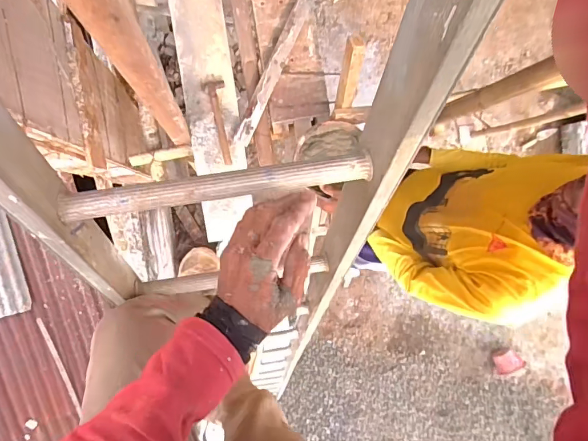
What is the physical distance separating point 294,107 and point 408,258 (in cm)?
70.0

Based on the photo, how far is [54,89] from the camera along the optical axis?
3.137ft

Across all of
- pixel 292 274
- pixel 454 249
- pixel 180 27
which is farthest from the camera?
pixel 180 27

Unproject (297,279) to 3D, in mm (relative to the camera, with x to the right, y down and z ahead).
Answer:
(2, 56, 401)

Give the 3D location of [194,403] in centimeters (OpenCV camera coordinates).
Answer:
(-9.0, 16.5, 36.6)

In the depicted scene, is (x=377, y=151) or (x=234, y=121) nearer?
(x=377, y=151)

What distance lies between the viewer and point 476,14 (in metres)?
0.282

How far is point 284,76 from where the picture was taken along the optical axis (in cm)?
151.0

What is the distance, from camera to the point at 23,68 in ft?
2.583

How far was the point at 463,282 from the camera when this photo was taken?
3.330ft

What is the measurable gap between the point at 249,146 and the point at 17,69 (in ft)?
2.774

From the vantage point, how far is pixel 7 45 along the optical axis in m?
0.734

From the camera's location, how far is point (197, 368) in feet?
1.194

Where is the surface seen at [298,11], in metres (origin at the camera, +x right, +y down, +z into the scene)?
(0.011, -0.730, 1.487)

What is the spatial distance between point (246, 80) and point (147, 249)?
1.660m

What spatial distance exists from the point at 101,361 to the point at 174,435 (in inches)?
9.21

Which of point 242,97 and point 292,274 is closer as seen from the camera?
point 292,274

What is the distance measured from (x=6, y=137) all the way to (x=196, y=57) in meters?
1.251

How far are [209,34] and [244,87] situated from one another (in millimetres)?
216

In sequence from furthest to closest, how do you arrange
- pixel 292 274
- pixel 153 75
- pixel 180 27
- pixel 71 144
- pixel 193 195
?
pixel 180 27 > pixel 71 144 > pixel 153 75 > pixel 193 195 > pixel 292 274

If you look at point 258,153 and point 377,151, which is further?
point 258,153

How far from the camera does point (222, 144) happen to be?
4.772 feet

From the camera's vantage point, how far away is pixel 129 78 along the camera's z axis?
2.463 ft
